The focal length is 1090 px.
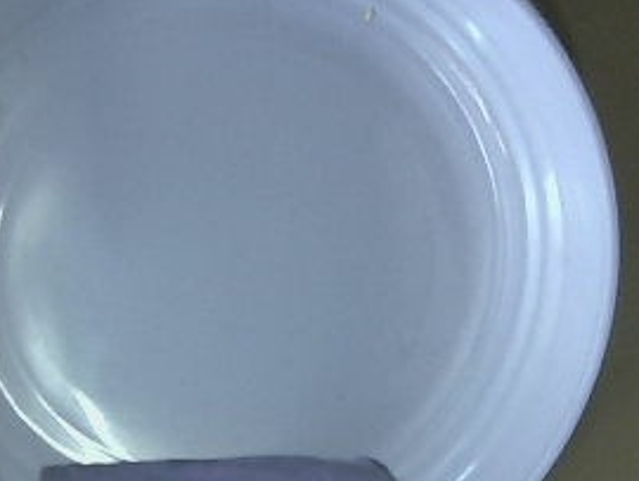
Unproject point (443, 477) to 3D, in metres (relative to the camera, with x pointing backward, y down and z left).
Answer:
(-0.306, 0.066, -0.034)

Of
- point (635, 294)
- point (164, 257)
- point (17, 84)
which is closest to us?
point (17, 84)

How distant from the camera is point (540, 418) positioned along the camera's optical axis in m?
0.298

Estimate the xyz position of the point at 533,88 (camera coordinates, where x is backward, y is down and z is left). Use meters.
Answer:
(-0.280, -0.037, -0.052)

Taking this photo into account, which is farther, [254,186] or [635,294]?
[635,294]

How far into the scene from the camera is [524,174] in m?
0.293

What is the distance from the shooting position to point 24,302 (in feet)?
0.931

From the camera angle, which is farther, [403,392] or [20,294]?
[403,392]

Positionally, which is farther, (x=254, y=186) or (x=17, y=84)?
(x=254, y=186)

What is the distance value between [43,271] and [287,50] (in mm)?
85

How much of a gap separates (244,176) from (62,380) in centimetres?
7.4

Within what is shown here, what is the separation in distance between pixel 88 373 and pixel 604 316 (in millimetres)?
135

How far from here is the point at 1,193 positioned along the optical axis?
10.87 inches

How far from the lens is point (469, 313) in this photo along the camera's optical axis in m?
0.306

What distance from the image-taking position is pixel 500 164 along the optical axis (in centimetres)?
29.6

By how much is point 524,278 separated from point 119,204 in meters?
0.109

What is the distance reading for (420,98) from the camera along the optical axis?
292mm

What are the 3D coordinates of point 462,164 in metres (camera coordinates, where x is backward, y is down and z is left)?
(-0.298, -0.020, -0.037)

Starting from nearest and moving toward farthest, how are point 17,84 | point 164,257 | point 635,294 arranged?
point 17,84 < point 164,257 < point 635,294

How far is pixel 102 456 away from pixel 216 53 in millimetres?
113

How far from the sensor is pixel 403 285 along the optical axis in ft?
0.996

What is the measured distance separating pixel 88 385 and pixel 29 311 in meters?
0.026

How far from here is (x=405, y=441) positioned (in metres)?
0.310
